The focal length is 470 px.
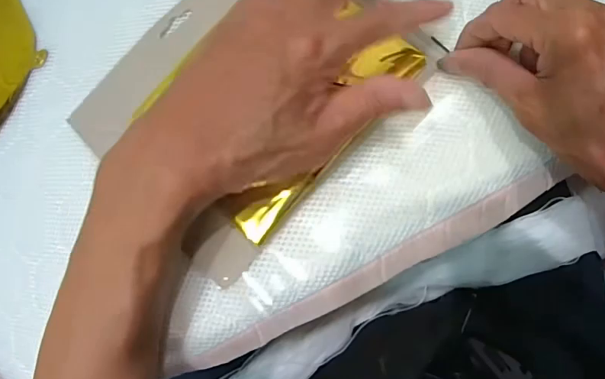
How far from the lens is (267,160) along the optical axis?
0.705 ft

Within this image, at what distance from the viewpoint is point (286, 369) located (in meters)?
0.447

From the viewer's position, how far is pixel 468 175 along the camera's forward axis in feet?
0.843

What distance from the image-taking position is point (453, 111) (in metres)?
0.263

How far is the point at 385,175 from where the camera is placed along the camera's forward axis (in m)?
0.264

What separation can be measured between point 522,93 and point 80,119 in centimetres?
27.0

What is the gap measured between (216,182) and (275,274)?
0.079 metres

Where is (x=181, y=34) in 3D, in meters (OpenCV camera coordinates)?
(-0.083, -0.107, 0.301)

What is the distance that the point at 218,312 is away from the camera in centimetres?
26.9

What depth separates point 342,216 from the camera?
26.5cm

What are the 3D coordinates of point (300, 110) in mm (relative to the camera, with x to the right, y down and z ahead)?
(-1, -36, 212)

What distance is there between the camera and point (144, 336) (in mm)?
223

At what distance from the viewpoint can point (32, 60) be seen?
1.055 ft

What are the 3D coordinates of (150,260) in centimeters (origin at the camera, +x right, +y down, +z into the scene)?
(-7.2, 3.0, 21.1)
